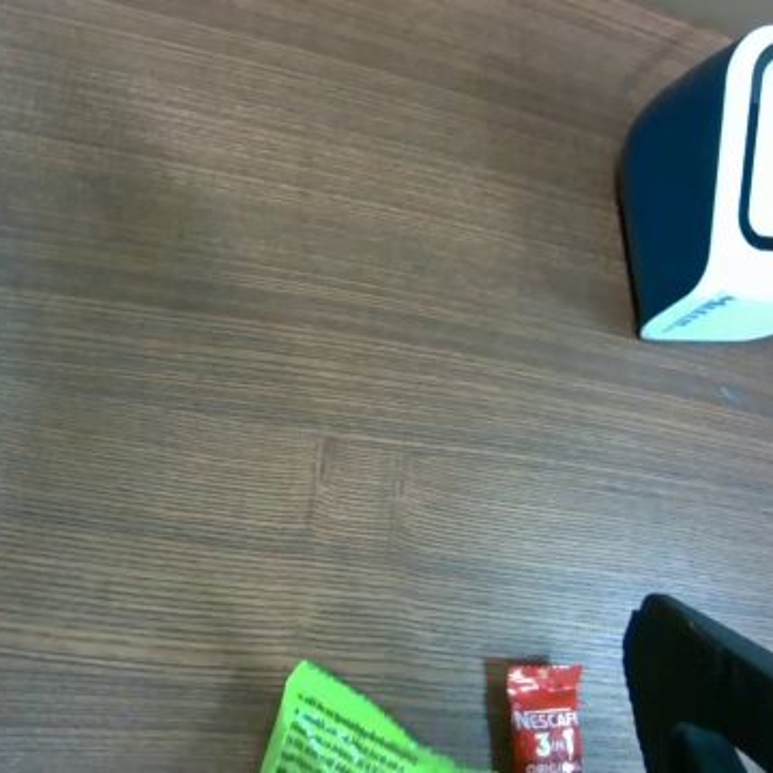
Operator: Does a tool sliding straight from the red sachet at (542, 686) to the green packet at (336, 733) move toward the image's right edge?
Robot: No.
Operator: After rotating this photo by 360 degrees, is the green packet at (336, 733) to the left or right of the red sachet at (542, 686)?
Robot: Left.
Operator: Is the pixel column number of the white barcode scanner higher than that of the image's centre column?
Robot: Yes.
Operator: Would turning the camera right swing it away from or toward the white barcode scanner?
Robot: Toward.
